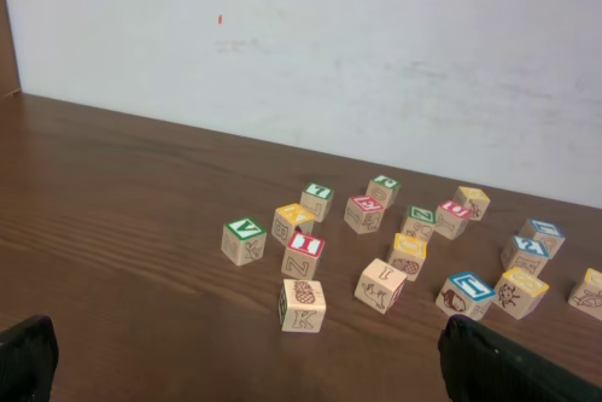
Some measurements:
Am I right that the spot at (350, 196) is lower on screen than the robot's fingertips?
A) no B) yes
A
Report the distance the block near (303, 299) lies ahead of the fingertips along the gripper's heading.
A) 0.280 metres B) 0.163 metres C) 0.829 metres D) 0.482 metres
B
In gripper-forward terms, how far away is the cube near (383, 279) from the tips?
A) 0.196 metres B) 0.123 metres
A
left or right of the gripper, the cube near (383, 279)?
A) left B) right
B
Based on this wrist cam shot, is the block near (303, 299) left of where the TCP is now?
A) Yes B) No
B
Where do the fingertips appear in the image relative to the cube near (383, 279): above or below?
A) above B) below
B
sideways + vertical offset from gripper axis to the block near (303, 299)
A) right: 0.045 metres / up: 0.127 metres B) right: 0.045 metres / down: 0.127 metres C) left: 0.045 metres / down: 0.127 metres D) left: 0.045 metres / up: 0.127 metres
B
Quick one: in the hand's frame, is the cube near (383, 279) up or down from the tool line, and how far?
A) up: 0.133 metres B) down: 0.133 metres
B
